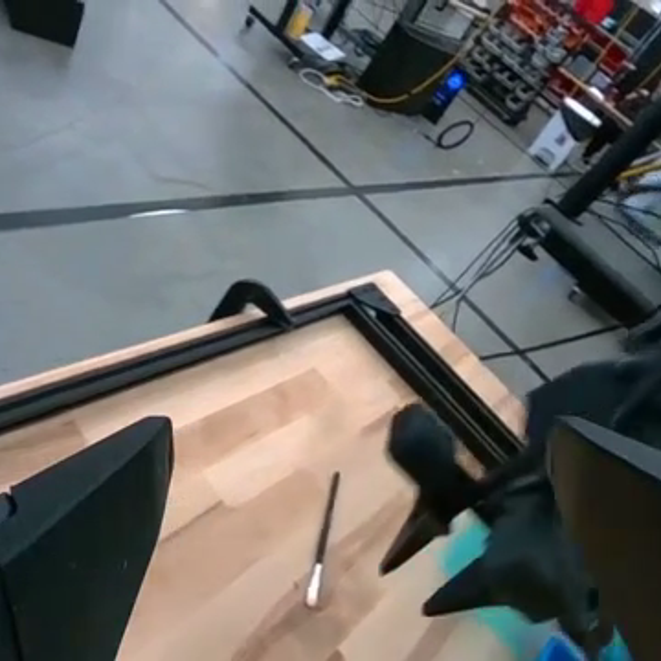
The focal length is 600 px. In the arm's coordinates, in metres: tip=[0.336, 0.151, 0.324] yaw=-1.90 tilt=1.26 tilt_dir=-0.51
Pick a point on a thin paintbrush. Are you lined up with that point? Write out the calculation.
Thin paintbrush: pixel (320, 551)
Going straight down, the gripper lands: below the image
Error right in the image ~ 0.179 m
Error up in the image ~ 0.197 m
Image right, in the arm's axes = (cos(yaw), sin(yaw)) = (cos(-1.90), sin(-1.90)) = (-0.323, -0.946)
Image up, in the arm's axes = (-sin(yaw), cos(yaw)) = (0.946, -0.323)
Move = error right * image right + error up * image up = 0.179 * (-0.323, -0.946) + 0.197 * (0.946, -0.323) = (0.129, -0.233) m
New position = tip + move = (0.336, 0.151) + (0.129, -0.233) = (0.465, -0.082) m
Distance to move = sqrt(0.129**2 + (-0.233)**2) = 0.266 m
Lined up (within 0.02 m)? 0.266 >= 0.02, so no
